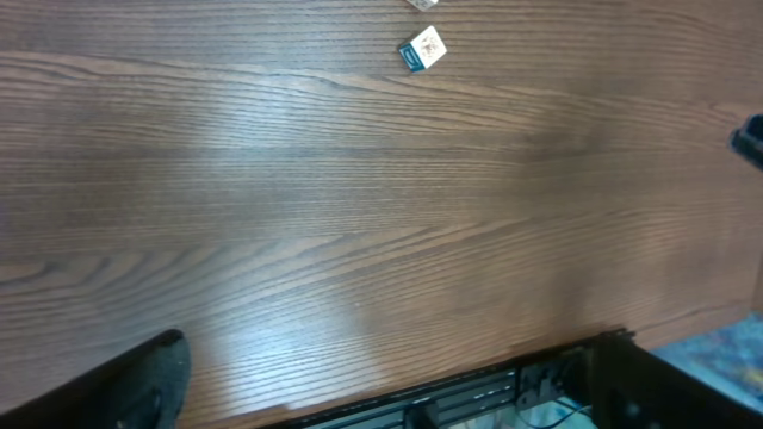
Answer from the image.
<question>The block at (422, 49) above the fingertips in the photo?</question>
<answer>yes</answer>
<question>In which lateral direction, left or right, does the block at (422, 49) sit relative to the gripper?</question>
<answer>right</answer>
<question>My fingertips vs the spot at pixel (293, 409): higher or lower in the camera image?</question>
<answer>higher</answer>
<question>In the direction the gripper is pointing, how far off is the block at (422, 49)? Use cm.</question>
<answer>~33.7 cm</answer>
